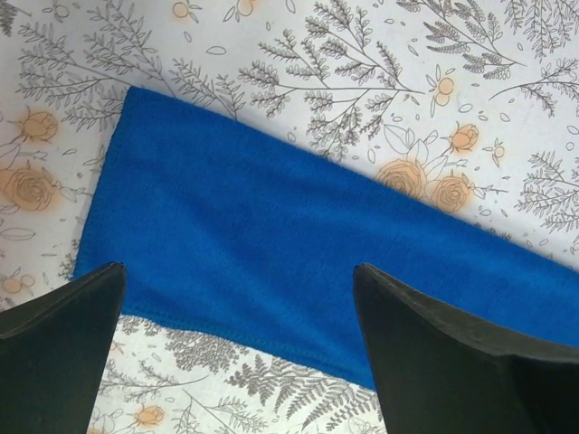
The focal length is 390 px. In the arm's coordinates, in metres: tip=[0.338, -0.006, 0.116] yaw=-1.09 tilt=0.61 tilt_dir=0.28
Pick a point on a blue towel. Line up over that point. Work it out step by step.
Blue towel: pixel (239, 223)
Spot straight below the gripper: (218, 206)
Gap right in the picture ~ 0.013 m
Gap up in the picture ~ -0.012 m
Picture right, in the arm's axes = (cos(yaw), sin(yaw)) = (cos(-1.09), sin(-1.09)) = (0.462, -0.887)
Picture up, in the arm's axes = (-sin(yaw), cos(yaw)) = (0.887, 0.462)
Move = gap right * picture right + gap up * picture up = 0.013 * (0.462, -0.887) + (-0.012) * (0.887, 0.462) = (-0.005, -0.017) m
New position = tip + move = (0.338, -0.006) + (-0.005, -0.017) = (0.333, -0.023) m
Length of the move = sqrt((-0.005)**2 + (-0.017)**2) = 0.018 m
Lined up to begin with (within 0.02 m)? 0.018 < 0.02, so yes
